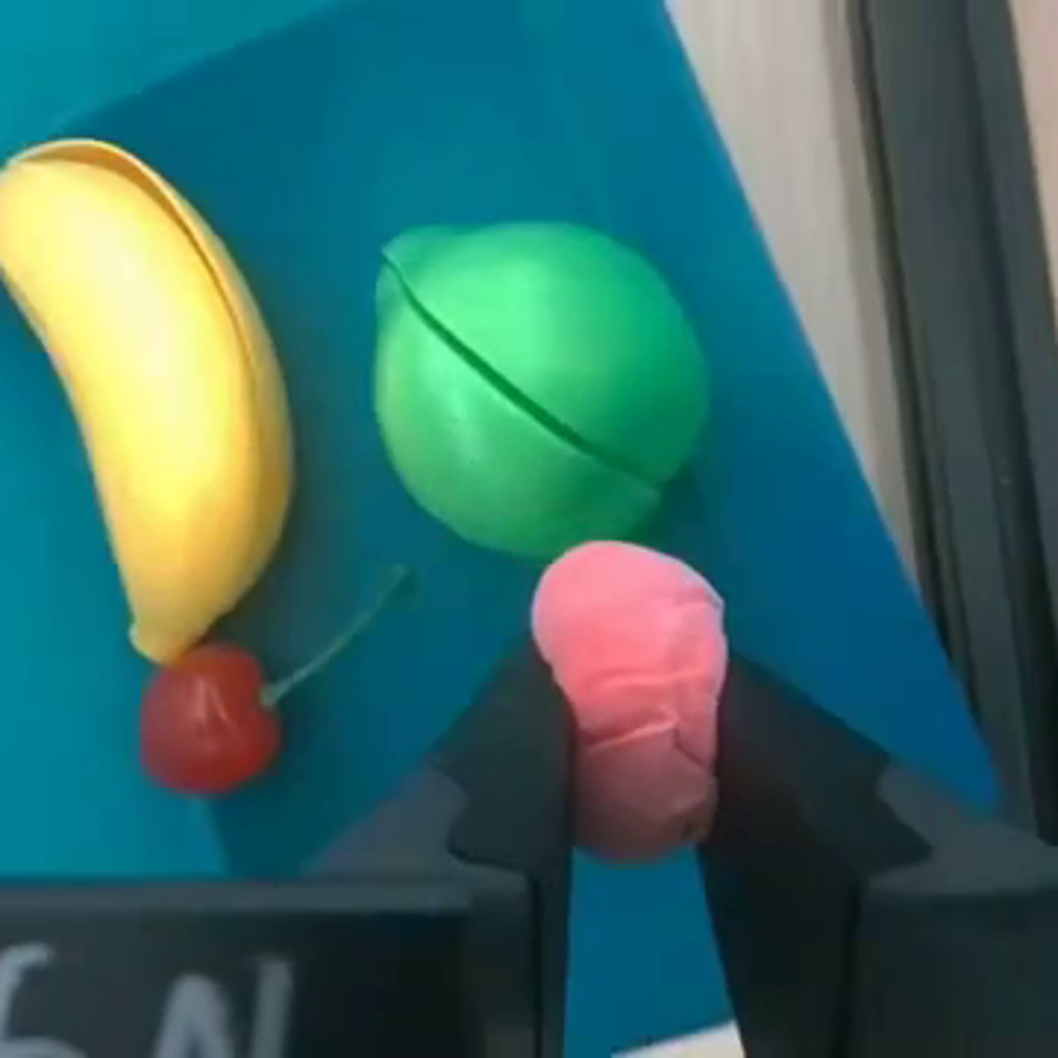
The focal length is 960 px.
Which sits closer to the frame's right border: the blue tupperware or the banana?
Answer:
the blue tupperware
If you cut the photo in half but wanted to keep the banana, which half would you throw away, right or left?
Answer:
right
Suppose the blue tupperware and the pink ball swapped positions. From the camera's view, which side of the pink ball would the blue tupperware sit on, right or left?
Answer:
right
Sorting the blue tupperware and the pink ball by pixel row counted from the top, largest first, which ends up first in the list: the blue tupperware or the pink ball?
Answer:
the pink ball
